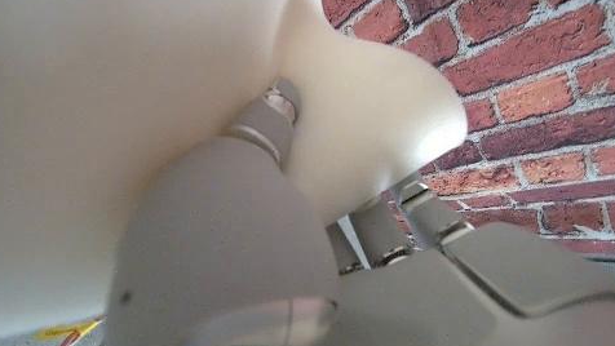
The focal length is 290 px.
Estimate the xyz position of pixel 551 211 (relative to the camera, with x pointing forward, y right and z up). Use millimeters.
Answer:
(560, 478, -70)

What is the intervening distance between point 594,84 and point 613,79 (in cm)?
1.7

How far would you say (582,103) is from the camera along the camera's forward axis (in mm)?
416

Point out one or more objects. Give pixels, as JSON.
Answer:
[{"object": "foam", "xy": [94, 92]}]

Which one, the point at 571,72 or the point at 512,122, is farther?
the point at 512,122

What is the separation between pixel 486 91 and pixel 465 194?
0.787 ft

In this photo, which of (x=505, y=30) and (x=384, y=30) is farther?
(x=384, y=30)

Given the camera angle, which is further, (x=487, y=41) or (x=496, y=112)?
(x=496, y=112)

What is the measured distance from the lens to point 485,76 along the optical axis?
0.459m

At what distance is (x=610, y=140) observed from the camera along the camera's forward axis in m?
0.427

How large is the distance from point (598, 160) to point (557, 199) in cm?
10.6

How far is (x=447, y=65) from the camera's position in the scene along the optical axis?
0.476 m

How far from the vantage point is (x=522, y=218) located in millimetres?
605

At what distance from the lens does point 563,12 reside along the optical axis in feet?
1.198

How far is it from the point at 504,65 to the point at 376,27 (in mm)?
197

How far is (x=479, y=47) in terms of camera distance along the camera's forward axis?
0.437 meters

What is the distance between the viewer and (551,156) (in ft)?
1.596

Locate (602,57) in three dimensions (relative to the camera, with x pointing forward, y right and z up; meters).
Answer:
(0.373, 0.368, 0.131)
